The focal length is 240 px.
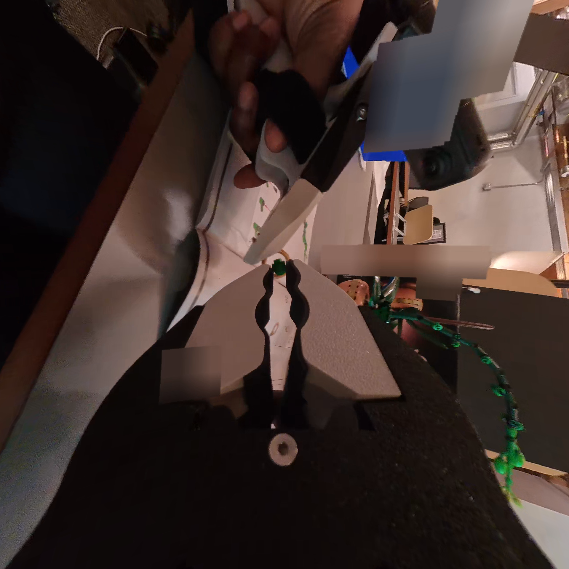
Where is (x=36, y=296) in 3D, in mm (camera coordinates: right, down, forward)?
(-176, 8, 169)

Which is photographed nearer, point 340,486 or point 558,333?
point 340,486

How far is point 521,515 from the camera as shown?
9.104 ft

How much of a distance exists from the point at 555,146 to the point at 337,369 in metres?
5.894

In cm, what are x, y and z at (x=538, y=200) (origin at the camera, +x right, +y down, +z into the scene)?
(440.2, -145.2, 414.0)

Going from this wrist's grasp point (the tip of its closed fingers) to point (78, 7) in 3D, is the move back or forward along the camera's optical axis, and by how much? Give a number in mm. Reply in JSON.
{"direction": "forward", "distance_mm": 485}

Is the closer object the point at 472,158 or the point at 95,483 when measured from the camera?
the point at 95,483

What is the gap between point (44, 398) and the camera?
0.090m

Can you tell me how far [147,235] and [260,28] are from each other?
11.9 cm

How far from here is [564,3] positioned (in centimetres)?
305.3

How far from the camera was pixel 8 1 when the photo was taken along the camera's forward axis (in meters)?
0.142

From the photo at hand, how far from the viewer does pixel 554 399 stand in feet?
1.296

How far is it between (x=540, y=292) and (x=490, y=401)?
0.234 m

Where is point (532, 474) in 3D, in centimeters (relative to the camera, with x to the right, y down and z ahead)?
(360.7, 276.9, 347.7)

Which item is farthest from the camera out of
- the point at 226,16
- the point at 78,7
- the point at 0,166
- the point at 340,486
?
the point at 78,7

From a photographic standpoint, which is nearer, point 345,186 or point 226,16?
point 226,16

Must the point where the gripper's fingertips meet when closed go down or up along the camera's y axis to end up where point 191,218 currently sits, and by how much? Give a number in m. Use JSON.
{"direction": "up", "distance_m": 0.030}

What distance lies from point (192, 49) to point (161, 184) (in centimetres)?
8.6

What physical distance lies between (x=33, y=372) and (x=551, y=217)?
19.623 feet

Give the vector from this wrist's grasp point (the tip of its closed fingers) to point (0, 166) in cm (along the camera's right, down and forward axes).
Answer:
(-17.2, -6.2, 0.3)

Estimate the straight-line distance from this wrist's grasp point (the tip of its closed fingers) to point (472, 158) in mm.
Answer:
139

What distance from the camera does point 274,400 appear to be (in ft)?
0.729

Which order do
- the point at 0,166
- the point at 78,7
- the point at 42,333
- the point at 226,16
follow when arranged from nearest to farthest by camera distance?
1. the point at 42,333
2. the point at 226,16
3. the point at 0,166
4. the point at 78,7

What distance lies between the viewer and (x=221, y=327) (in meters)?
0.084

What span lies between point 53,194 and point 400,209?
2759 millimetres

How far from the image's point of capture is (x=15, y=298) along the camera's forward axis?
162 mm

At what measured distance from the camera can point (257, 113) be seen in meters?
0.133
